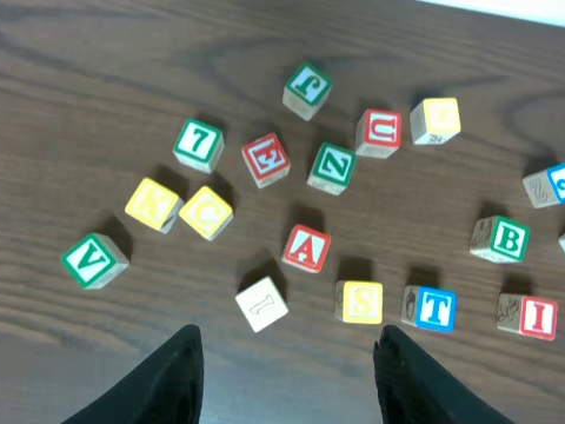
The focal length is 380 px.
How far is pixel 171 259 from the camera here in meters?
0.311

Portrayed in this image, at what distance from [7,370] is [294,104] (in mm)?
306

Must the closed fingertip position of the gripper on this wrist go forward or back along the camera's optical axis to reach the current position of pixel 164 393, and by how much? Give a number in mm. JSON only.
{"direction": "back", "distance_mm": 28}

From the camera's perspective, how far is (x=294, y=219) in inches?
12.78

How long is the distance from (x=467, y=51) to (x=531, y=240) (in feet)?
0.617

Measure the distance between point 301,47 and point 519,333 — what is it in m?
0.305

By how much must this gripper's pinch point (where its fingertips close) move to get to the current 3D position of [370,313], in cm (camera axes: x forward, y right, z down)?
(19.3, 6.6, 4.3)

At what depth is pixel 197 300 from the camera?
308 millimetres

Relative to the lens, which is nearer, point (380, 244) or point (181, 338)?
point (181, 338)

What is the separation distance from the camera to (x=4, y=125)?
318 mm

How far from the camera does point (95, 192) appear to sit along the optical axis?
315 millimetres

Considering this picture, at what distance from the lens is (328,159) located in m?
0.304

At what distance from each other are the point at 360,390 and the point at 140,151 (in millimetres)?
268

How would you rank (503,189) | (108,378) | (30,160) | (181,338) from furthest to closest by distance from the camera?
(503,189)
(30,160)
(108,378)
(181,338)

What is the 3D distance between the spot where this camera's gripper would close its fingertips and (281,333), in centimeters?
22.3

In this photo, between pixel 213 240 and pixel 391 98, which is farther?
pixel 391 98

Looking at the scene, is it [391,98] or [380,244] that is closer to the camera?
[380,244]

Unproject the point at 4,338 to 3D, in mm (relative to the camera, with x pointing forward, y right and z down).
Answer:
(292, -213, 97)

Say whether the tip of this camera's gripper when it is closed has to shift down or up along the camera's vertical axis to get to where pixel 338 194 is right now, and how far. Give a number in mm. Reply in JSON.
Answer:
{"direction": "up", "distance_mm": 49}

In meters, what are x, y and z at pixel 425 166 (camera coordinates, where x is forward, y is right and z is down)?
(0.341, 0.128, -0.041)

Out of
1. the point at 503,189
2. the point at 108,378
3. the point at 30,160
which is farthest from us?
the point at 503,189

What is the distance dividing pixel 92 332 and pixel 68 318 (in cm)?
2.2

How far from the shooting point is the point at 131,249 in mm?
310

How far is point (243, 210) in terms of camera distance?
1.058 feet

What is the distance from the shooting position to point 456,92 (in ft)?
1.167

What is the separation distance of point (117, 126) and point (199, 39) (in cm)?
10.8

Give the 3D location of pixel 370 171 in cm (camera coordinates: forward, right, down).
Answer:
(33.7, 7.7, -3.6)
